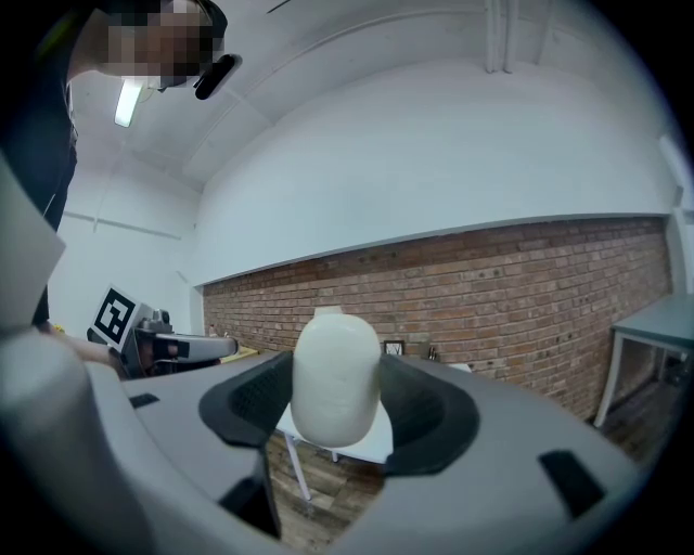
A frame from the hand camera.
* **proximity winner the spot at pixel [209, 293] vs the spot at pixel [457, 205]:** The spot at pixel [457, 205].
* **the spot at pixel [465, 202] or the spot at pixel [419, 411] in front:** The spot at pixel [419, 411].
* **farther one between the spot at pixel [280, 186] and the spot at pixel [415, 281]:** The spot at pixel [280, 186].
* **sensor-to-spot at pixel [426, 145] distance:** 722 millimeters.
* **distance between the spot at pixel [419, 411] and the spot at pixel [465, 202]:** 893 millimeters.
